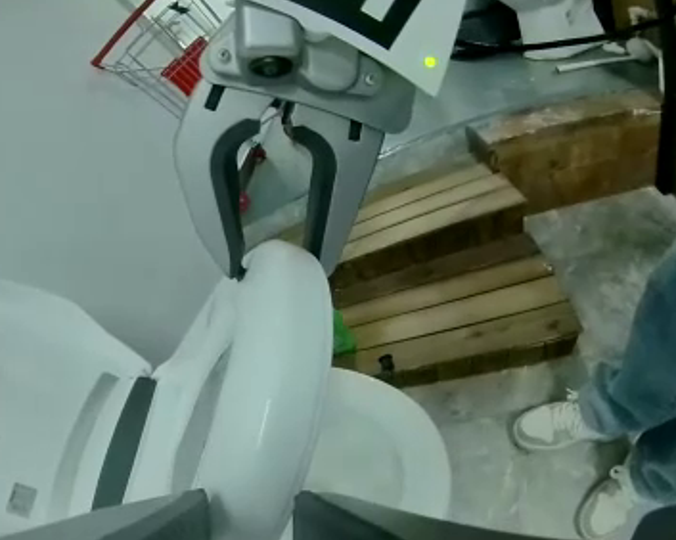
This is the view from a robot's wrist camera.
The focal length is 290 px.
Q: What is the direct line distance between point (269, 217) and point (374, 326), in centimeters? Tell me briefly.
A: ~64.2 cm
Q: Between point (2, 274) and point (269, 217), which is at greater depth? Tell me briefly.
A: Point (269, 217).
Q: please estimate depth for point (374, 326)
(in centimeters) Answer in a sentence.
A: I'd estimate 82.5 cm.
Q: Measured from the camera, is point (16, 255) farther than point (502, 328)? Write 1 for yes and 0 for no.
A: 0
Q: between point (104, 121) and point (341, 115) which is further from camera
Answer in a sentence.
A: Point (104, 121) is further away.
Q: For the log: distance between point (502, 328) and point (104, 121), in centimeters? Tell me briefly.
A: About 130.4 cm apart.
Q: How far is it from point (16, 255) over to point (2, 274), in centimeters? Tell me briefly.
A: Roughly 5.7 cm in a straight line.
